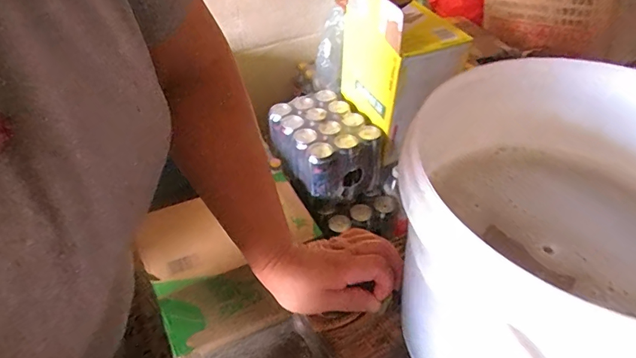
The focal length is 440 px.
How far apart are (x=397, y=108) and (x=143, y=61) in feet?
2.564

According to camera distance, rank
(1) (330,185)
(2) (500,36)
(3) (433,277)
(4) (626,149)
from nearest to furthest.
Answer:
1. (3) (433,277)
2. (4) (626,149)
3. (1) (330,185)
4. (2) (500,36)

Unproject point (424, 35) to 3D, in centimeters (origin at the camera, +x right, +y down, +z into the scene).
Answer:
(24.2, -32.5, 100.4)

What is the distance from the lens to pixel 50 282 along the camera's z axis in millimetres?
216

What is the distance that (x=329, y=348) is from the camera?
0.376 metres

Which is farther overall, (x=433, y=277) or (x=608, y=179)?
(x=608, y=179)

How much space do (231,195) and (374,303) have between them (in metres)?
0.159

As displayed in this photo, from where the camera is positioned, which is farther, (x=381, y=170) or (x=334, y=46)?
(x=334, y=46)

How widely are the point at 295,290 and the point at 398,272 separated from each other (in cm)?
9.2

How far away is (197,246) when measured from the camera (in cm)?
93.2

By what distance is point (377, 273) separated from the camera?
38.1 centimetres

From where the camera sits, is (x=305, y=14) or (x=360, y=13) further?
(x=305, y=14)

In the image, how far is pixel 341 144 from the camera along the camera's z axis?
1.041 metres

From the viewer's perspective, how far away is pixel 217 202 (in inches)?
15.88

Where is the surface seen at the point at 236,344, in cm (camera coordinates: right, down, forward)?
(-20.1, 40.8, 109.3)

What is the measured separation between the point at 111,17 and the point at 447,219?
0.216 metres

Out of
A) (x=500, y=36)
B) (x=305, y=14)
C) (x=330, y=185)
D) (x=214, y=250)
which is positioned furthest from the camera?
(x=305, y=14)

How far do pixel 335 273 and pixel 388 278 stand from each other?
4.6 centimetres

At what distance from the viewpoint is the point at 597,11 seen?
983 millimetres

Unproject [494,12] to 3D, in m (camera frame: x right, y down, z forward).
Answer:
(0.476, -0.450, 1.197)

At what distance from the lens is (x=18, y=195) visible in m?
0.205

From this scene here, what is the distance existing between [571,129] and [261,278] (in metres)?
0.290

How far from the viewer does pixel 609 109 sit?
336 millimetres
